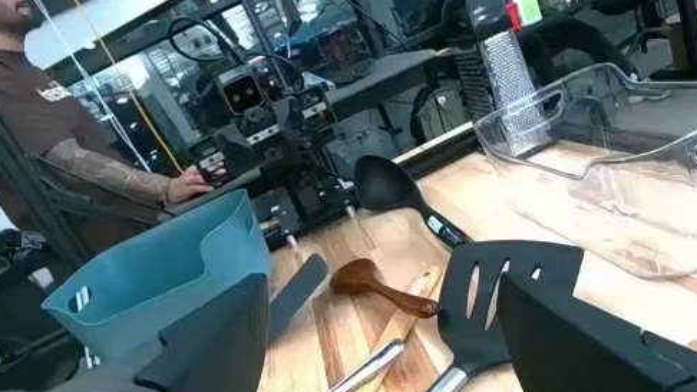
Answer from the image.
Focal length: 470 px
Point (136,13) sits 343.4 centimeters from the camera.
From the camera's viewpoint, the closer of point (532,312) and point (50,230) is point (532,312).
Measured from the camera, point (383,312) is 45.7 centimeters away.
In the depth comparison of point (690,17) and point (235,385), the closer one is point (235,385).
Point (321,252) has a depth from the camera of 67.2 centimeters.
